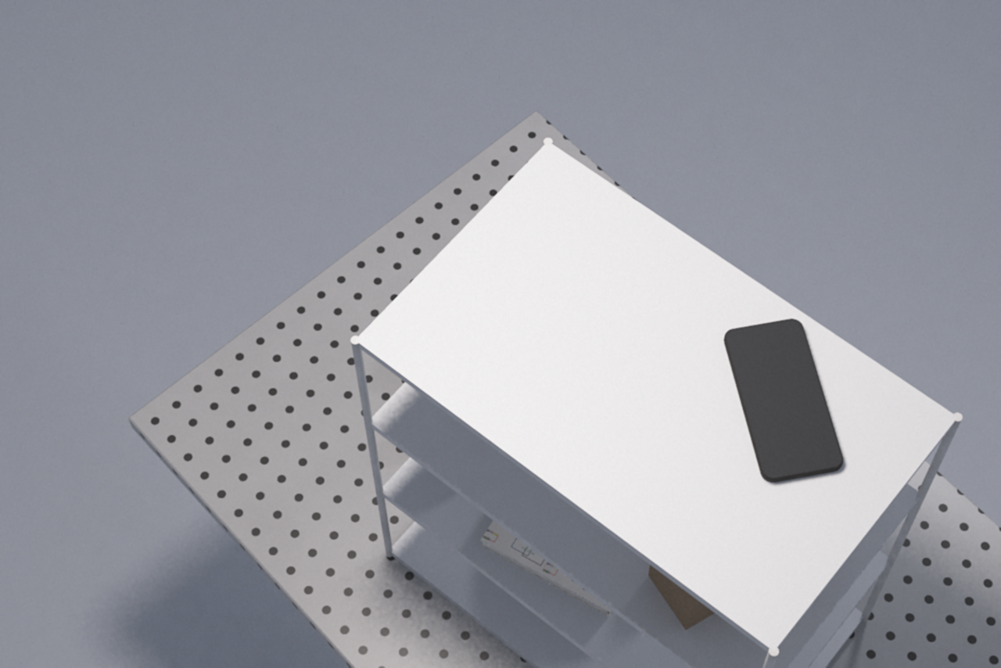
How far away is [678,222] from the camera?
3.393 meters

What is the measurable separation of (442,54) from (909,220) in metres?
0.919

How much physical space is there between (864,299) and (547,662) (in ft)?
4.710

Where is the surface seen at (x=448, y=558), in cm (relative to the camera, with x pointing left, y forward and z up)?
(5.8, 213.1, -25.2)

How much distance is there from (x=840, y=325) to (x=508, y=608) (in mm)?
1361

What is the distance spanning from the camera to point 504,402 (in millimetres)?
1665

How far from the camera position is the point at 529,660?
207.4 cm

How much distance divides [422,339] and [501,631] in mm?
514

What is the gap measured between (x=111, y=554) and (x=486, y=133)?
102.7 centimetres

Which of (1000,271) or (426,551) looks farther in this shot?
(1000,271)

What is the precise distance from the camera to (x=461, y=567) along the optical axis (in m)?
2.125

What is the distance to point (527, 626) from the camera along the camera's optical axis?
209.2cm

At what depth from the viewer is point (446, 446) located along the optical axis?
6.002 ft

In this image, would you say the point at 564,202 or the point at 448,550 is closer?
the point at 564,202

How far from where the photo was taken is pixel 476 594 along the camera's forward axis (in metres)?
2.110

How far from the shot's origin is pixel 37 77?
3556 mm

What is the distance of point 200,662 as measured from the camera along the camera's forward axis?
118.55 inches

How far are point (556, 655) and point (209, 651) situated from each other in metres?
1.090

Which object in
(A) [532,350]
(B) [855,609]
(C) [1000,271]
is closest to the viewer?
(A) [532,350]

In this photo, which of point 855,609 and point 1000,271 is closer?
point 855,609

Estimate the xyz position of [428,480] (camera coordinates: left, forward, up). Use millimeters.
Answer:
(75, 1994, -154)

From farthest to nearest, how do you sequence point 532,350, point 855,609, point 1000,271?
point 1000,271 > point 855,609 > point 532,350

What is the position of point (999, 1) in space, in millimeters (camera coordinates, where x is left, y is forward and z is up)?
(-954, 3622, 634)
